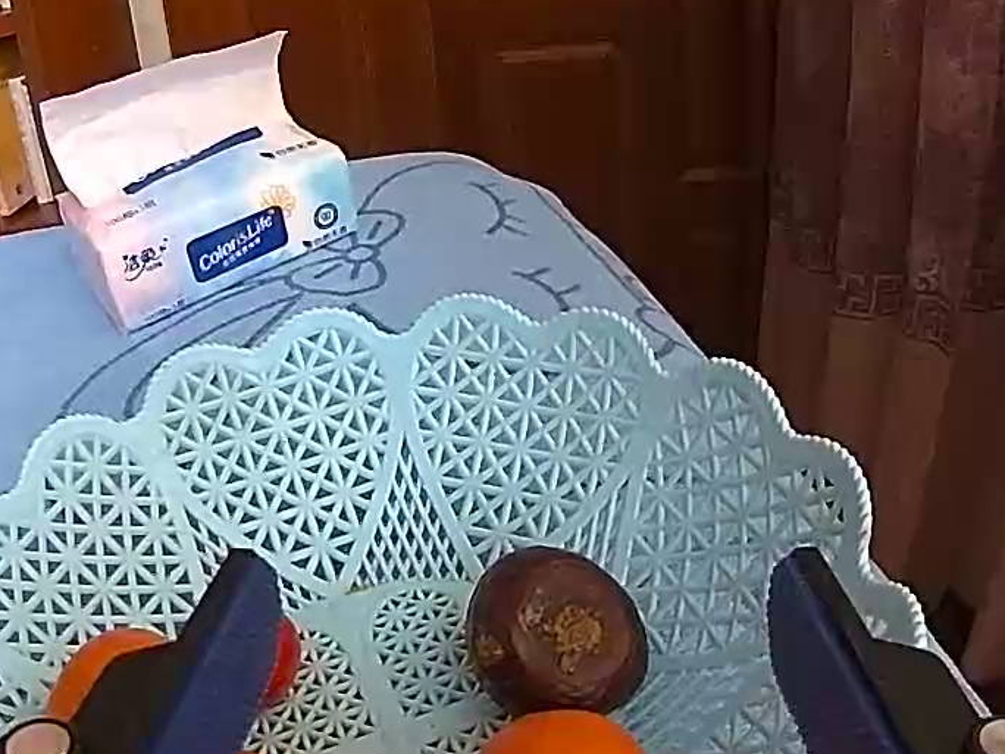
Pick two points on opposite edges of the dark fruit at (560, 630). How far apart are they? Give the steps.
True span ~ 4.1 cm
Endpoints: (464, 633), (647, 629)
Apparent span = sqrt((647 - 464)**2 + (633 - 629)**2) = 183 px
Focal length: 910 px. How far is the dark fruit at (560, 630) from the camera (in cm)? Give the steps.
Depth = focal length * true span / apparent span = 910 * 4.1 / 183 = 20.4 cm
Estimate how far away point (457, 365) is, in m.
0.254
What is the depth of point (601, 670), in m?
0.187
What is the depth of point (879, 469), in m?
0.833
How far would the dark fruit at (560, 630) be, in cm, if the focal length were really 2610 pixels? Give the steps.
Depth = focal length * true span / apparent span = 2610 * 4.1 / 183 = 58.5 cm
